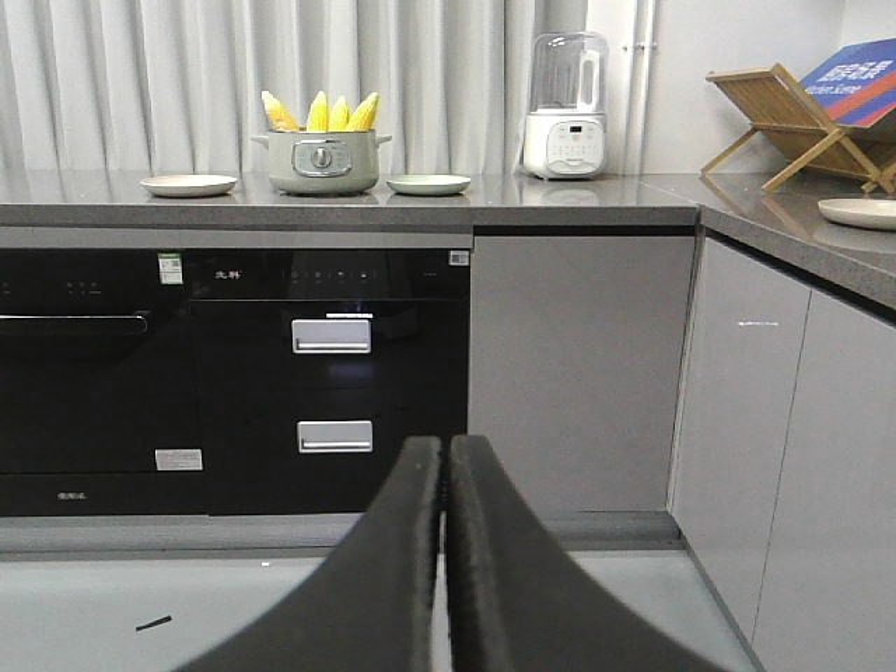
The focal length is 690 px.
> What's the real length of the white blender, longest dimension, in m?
0.36 m
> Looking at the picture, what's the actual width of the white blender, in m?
0.21 m
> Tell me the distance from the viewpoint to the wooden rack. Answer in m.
1.59 m
